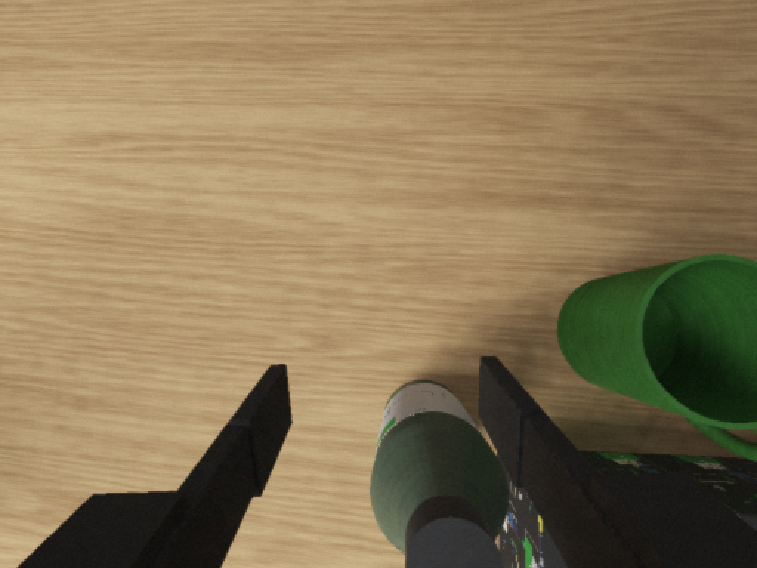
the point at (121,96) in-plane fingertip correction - left: 23.8cm; up: 16.9cm
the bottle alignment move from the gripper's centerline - right: 2.0cm; down: 3.9cm
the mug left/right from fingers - right: 21.6cm
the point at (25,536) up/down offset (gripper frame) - down: 19.2cm
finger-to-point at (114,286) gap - 28.6cm
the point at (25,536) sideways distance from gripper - left: 28.5cm
